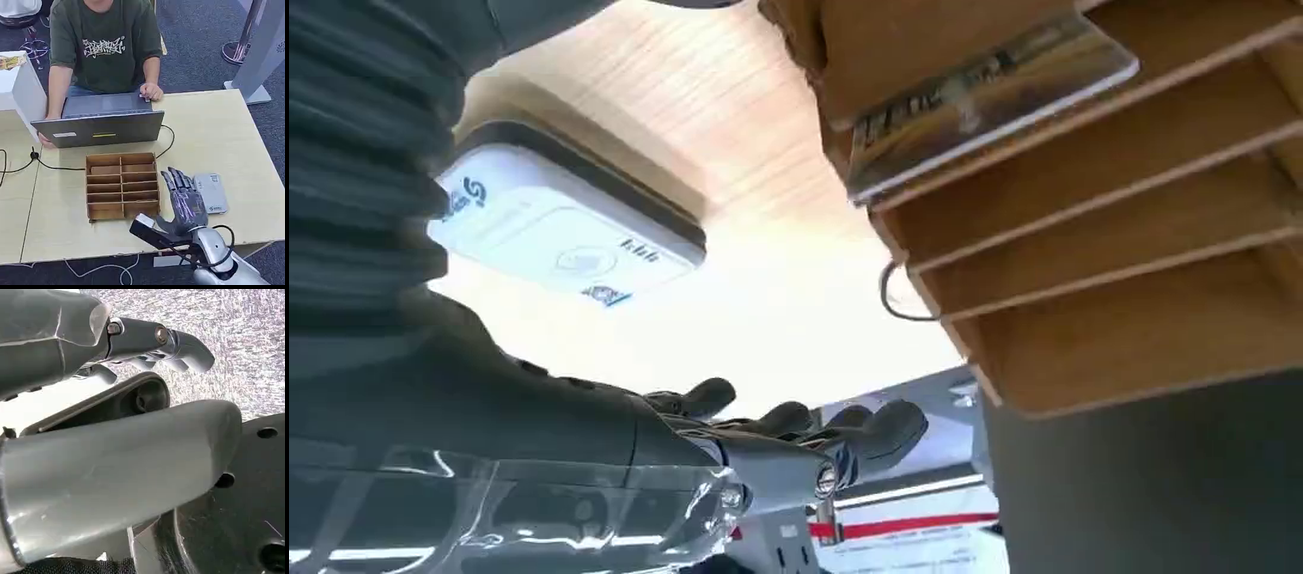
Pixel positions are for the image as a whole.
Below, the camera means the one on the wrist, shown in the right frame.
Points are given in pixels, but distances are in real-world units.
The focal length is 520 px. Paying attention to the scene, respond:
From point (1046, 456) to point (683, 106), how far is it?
240mm

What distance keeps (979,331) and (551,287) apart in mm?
230

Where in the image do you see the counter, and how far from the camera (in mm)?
(793,300), 416 mm

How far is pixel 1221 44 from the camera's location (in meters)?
0.113

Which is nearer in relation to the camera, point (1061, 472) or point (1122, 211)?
point (1122, 211)

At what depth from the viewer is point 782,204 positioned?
11.75 inches

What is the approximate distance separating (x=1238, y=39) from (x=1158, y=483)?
186 millimetres

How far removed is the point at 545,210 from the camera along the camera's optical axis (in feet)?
0.766

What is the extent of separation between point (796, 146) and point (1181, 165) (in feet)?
0.541

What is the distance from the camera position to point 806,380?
0.619 m

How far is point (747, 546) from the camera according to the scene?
1390 millimetres

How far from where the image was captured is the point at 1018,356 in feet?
0.684

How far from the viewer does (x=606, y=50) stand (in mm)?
199

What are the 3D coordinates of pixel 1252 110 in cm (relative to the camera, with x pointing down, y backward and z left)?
(-4.5, -12.7, -11.3)

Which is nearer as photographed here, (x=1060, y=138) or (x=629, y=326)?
(x=1060, y=138)

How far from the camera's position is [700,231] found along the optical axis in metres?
0.296

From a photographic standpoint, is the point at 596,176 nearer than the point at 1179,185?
No

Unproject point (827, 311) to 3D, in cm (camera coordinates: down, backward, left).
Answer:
(1.7, -44.1, -2.6)
